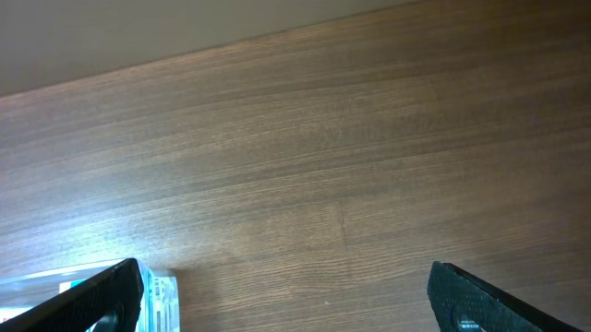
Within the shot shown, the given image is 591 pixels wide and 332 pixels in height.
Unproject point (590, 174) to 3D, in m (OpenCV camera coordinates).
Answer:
(0.369, 0.012, 0.369)

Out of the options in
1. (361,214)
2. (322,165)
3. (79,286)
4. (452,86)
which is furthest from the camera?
(452,86)

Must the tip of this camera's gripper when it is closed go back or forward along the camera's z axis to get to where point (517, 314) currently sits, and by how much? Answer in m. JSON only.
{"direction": "back", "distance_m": 0.033}

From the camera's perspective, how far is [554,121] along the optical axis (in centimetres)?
39.6

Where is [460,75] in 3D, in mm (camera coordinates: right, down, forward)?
(242, -130, 430)

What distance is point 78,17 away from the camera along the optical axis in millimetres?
378

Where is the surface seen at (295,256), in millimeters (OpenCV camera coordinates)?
(3, 111, 363)

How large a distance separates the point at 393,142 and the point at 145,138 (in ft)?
1.15

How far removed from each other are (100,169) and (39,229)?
108 mm

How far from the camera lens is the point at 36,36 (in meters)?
0.39

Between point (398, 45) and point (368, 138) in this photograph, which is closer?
point (368, 138)

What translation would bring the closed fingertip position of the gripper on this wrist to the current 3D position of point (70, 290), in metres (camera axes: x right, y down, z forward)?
(-0.052, -0.005, -0.025)

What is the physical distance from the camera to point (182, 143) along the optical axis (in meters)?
0.43

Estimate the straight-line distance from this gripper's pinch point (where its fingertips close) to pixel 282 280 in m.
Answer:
0.28

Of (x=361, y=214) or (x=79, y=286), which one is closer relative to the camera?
(x=79, y=286)

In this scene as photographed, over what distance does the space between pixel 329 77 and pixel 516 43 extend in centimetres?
28.3

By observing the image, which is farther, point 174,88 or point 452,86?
point 174,88

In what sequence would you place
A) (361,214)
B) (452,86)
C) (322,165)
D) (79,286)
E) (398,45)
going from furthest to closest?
(398,45), (452,86), (322,165), (361,214), (79,286)

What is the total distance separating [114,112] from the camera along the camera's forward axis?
0.45 meters

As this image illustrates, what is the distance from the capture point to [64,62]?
43.8cm

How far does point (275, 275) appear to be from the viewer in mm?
357

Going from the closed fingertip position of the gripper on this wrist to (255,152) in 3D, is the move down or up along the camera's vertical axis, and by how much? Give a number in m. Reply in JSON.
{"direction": "up", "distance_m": 0.052}

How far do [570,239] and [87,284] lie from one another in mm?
466

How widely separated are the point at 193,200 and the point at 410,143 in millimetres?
299

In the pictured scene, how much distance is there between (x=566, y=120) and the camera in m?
0.40

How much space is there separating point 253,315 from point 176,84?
0.35 m

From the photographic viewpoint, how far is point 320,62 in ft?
1.49
